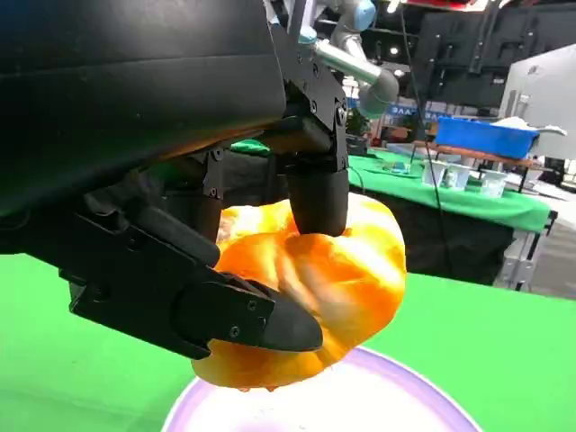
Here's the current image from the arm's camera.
In the image, the plate located at (360, 406) is, relative to the blue bin located at (481, 137), on the left.
The roll, compared to the blue bin located at (481, 137), appears on the left side in the image.
the on-screen vertical direction for getting the roll to the blue bin located at (481, 137) is up
The depth of the roll relative to the blue bin located at (481, 137), from the camera's perspective: closer.
